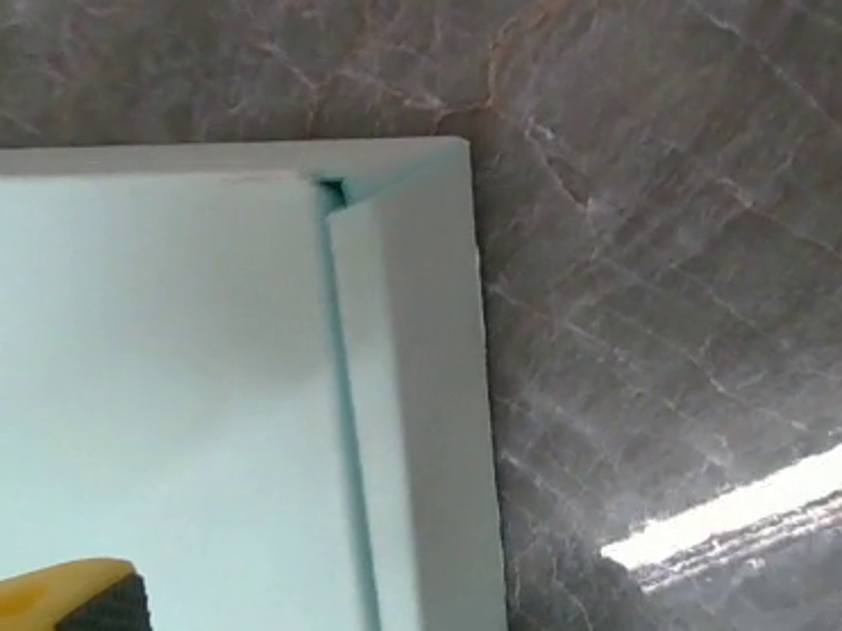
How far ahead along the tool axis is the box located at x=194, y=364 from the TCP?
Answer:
~1.2 inches
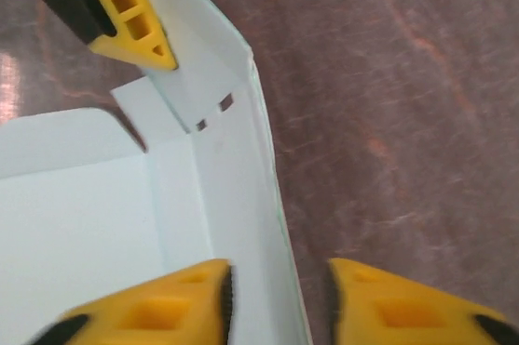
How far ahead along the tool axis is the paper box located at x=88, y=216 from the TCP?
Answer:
~4.8 inches
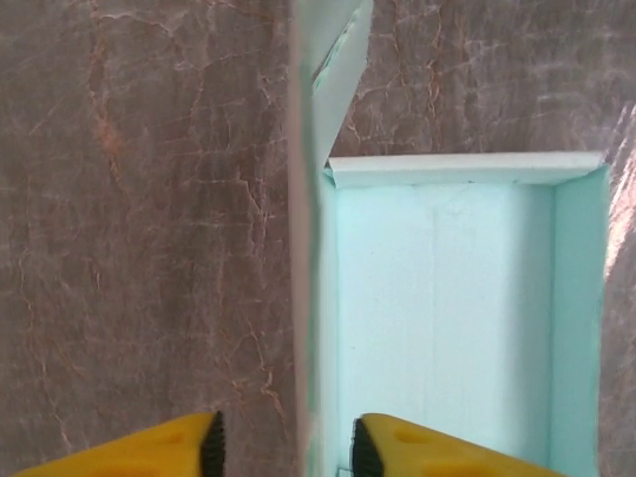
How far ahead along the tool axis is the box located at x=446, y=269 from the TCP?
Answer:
~4.9 inches
